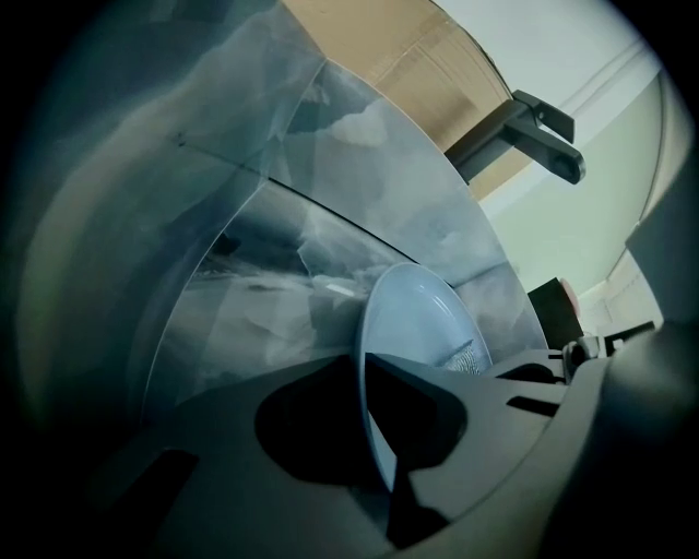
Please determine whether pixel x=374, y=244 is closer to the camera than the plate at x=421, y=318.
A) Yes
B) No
B)
